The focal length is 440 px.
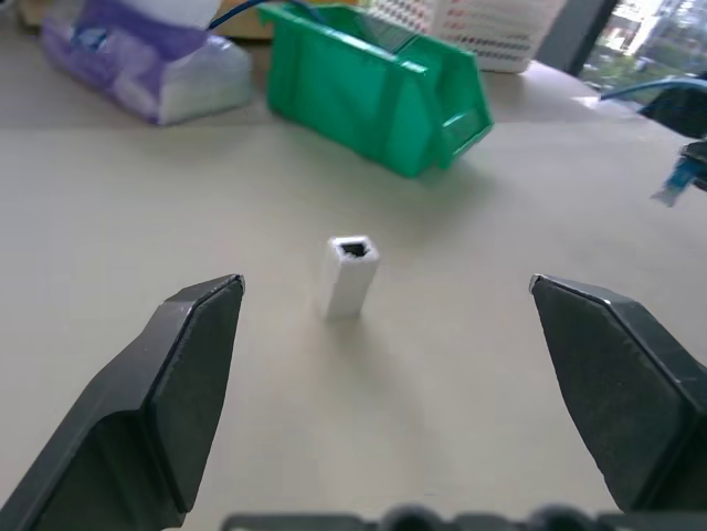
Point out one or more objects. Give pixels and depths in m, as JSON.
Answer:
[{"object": "coupler", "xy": [351, 278], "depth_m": 0.190}]

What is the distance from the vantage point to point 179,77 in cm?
28.5

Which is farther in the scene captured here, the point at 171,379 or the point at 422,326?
the point at 422,326

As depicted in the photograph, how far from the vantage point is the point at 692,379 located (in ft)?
0.209

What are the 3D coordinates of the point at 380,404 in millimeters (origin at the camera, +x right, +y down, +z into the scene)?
(11, 56, 178)

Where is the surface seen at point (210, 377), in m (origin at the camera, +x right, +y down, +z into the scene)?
(-0.027, 0.021, 0.081)

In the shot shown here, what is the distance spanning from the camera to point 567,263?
29.7cm

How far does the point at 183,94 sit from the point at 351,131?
121 millimetres

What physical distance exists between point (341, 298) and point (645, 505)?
0.465ft

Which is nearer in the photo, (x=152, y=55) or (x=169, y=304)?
(x=169, y=304)

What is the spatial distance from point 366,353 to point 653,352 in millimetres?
137

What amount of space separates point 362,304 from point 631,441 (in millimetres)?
142

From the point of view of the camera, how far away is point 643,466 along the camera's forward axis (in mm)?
67

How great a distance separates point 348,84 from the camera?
0.310 meters

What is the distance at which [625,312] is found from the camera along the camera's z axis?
0.077 m

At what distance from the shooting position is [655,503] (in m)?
0.066

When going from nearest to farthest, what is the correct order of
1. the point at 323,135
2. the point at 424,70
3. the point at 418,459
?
the point at 418,459 → the point at 424,70 → the point at 323,135

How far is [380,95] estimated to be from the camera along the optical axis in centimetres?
30.0
